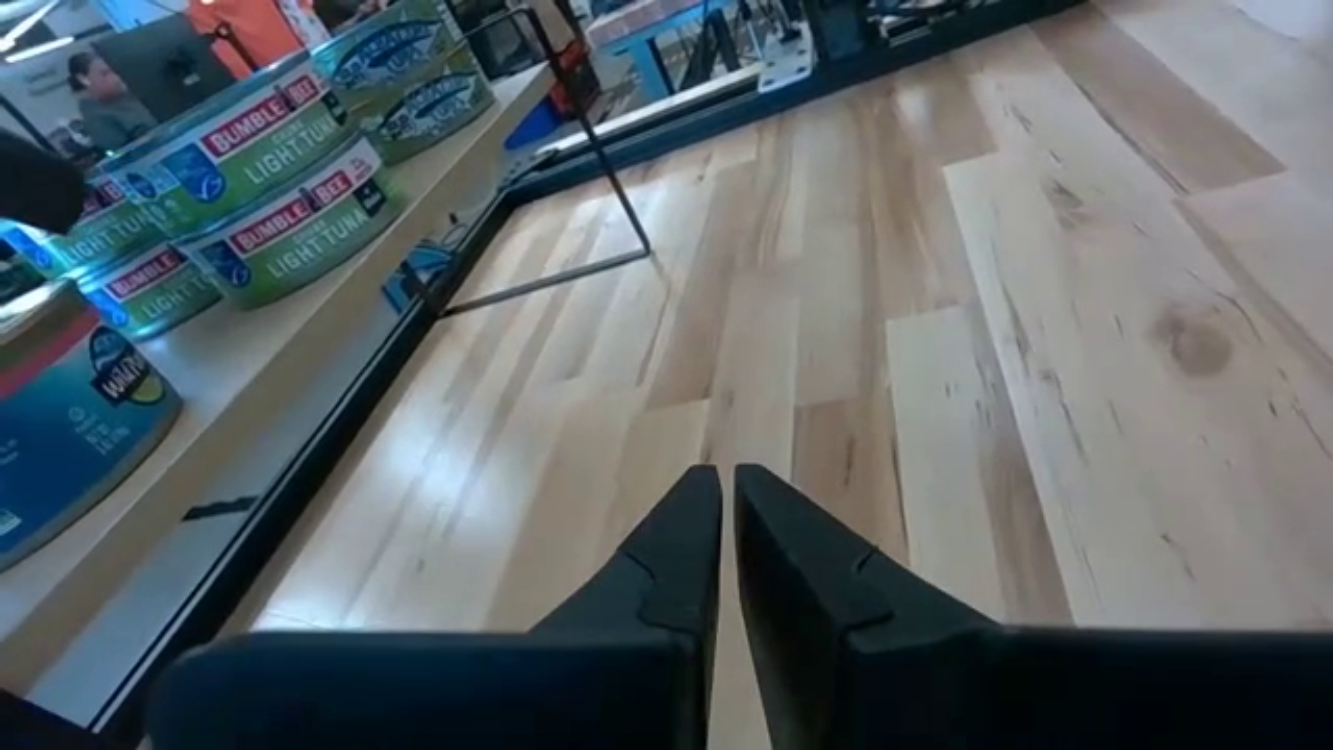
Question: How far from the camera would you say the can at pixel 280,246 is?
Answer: approx. 24.0 cm

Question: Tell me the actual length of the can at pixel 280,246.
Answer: approx. 7.3 cm

